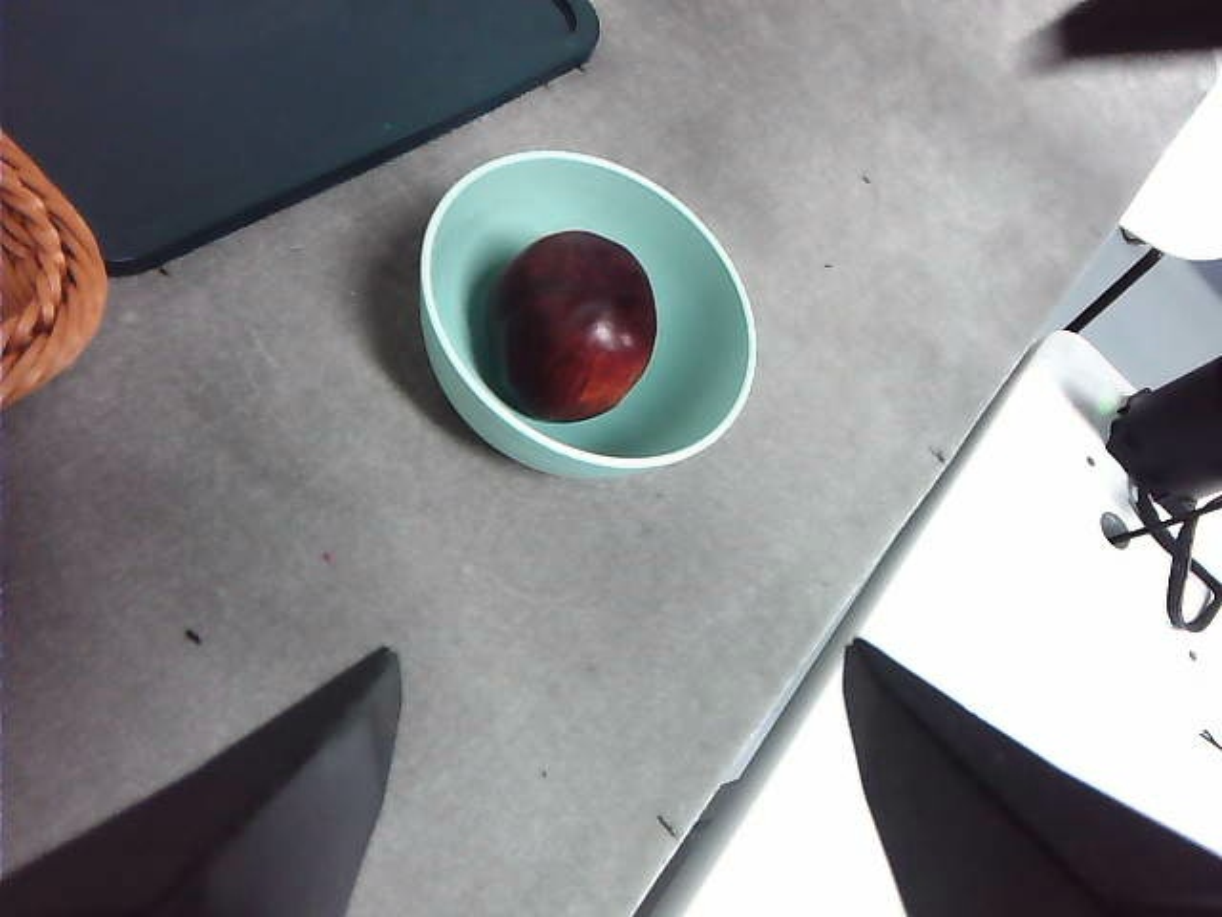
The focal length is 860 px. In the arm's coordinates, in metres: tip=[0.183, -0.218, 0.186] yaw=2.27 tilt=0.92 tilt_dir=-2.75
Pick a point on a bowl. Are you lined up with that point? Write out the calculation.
Bowl: at (520, 199)
Going straight down, the gripper lands at: (422, 810)
Error right in the picture ~ 0.004 m
Error up in the picture ~ 0.202 m
Picture right, in the arm's axes = (cos(yaw), sin(yaw)) = (cos(2.27), sin(2.27)) = (-0.644, 0.765)
Picture up, in the arm's axes = (-sin(yaw), cos(yaw)) = (-0.765, -0.644)
Move = error right * picture right + error up * picture up = 0.004 * (-0.644, 0.765) + 0.202 * (-0.765, -0.644) = (-0.157, -0.127) m
New position = tip + move = (0.183, -0.218) + (-0.157, -0.127) = (0.026, -0.345) m
Distance to move = sqrt((-0.157)**2 + (-0.127)**2) = 0.202 m
Lined up (within 0.02 m)? 0.202 >= 0.02, so no
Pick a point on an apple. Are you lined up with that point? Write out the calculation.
Apple: at (575, 316)
Going straight down, the gripper lands at: (422, 810)
Error right in the picture ~ 0.022 m
Error up in the picture ~ 0.142 m
Picture right, in the arm's axes = (cos(yaw), sin(yaw)) = (cos(2.27), sin(2.27)) = (-0.644, 0.765)
Picture up, in the arm's axes = (-sin(yaw), cos(yaw)) = (-0.765, -0.644)
Move = error right * picture right + error up * picture up = 0.022 * (-0.644, 0.765) + 0.142 * (-0.765, -0.644) = (-0.123, -0.075) m
New position = tip + move = (0.183, -0.218) + (-0.123, -0.075) = (0.060, -0.293) m
Distance to move = sqrt((-0.123)**2 + (-0.075)**2) = 0.144 m
Lined up (within 0.02 m)? 0.144 >= 0.02, so no
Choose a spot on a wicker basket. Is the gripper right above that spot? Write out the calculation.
Wicker basket: at (52, 281)
Going straight down, the gripper lands at: (422, 810)
Error right in the picture ~ -0.114 m
Error up in the picture ~ 0.105 m
Picture right, in the arm's axes = (cos(yaw), sin(yaw)) = (cos(2.27), sin(2.27)) = (-0.644, 0.765)
Picture up, in the arm's axes = (-sin(yaw), cos(yaw)) = (-0.765, -0.644)
Move = error right * picture right + error up * picture up = -0.114 * (-0.644, 0.765) + 0.105 * (-0.765, -0.644) = (-0.007, -0.155) m
New position = tip + move = (0.183, -0.218) + (-0.007, -0.155) = (0.176, -0.373) m
Distance to move = sqrt((-0.007)**2 + (-0.155)**2) = 0.155 m
Lined up (within 0.02 m)? 0.155 >= 0.02, so no
